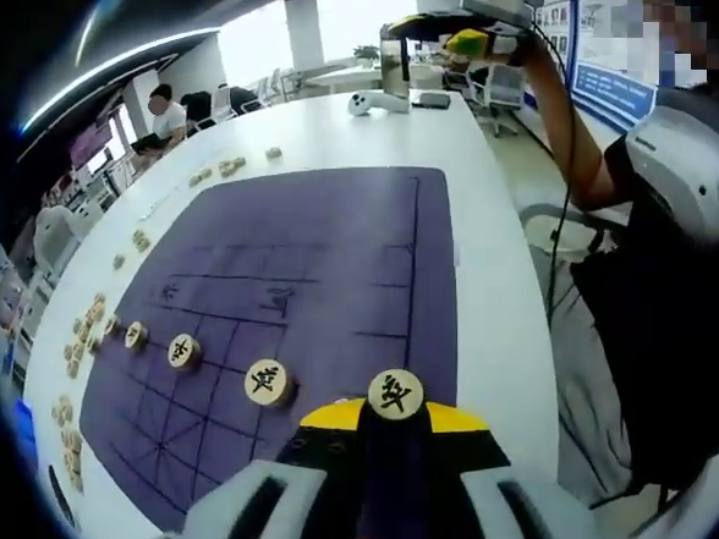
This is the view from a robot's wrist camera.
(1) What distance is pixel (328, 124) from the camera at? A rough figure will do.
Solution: Approximately 19 inches.
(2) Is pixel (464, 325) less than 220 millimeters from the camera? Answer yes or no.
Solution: Yes
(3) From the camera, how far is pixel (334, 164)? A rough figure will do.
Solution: Somewhere near 13 inches.
